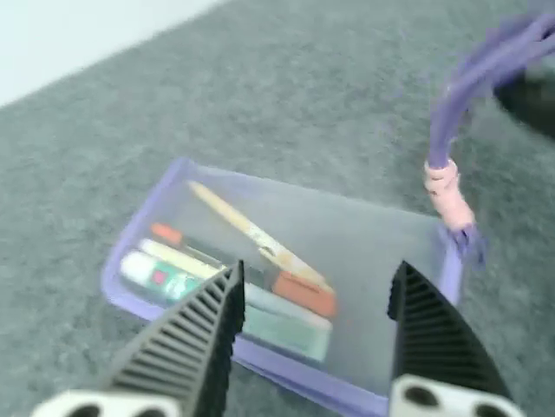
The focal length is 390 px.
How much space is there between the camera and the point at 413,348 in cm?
9.0

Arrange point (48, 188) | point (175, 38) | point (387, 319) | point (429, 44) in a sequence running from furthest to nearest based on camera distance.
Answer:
point (175, 38), point (429, 44), point (48, 188), point (387, 319)

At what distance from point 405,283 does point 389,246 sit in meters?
0.17

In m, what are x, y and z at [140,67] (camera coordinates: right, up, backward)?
(-0.147, 0.153, -0.427)

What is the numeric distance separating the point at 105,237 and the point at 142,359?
236mm

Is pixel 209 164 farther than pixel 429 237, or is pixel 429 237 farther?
pixel 209 164

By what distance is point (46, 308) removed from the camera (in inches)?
10.56

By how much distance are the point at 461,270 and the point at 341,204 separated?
0.09 m

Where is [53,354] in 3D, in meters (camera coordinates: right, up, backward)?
(-0.141, -0.093, -0.249)

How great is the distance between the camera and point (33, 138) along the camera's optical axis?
37.2cm

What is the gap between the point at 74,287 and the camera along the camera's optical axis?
27.6cm

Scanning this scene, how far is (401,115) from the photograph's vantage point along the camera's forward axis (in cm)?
35.3

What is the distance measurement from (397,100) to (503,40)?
20.2 cm

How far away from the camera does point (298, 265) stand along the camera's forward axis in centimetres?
27.3

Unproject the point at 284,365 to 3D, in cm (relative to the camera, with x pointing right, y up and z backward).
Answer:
(0.5, -9.4, -23.4)

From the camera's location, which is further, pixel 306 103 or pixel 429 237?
pixel 306 103

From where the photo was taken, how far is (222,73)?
41.0 cm

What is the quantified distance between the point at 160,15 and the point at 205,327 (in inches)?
17.99

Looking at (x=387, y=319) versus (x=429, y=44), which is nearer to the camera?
(x=387, y=319)

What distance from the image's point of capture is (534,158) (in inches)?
12.33

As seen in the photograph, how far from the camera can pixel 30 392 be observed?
0.777 ft

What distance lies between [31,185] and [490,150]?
38.5 centimetres

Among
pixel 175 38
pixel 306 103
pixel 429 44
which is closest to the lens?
pixel 306 103
